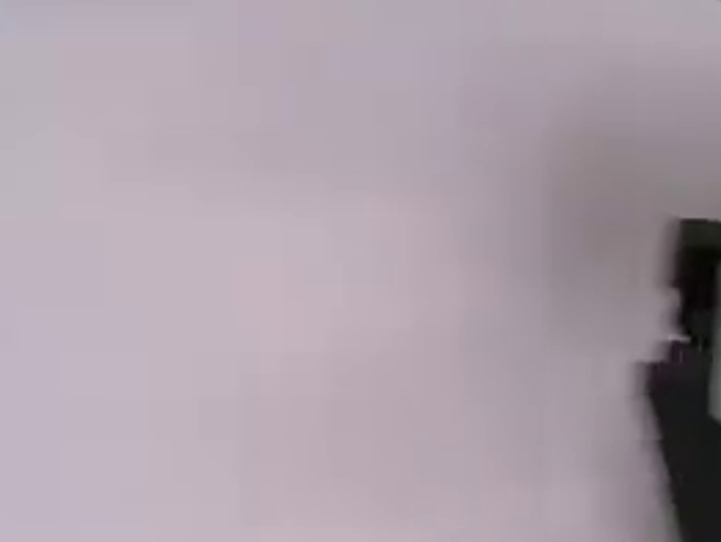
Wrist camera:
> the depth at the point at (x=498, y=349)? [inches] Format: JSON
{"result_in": 11.7}
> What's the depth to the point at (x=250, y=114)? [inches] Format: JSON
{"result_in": 15.2}
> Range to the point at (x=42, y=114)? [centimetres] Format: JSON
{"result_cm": 41.8}
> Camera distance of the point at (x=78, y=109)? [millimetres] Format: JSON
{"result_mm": 414}
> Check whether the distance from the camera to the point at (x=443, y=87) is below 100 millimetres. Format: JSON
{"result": false}
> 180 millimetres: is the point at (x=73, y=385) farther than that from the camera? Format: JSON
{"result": true}
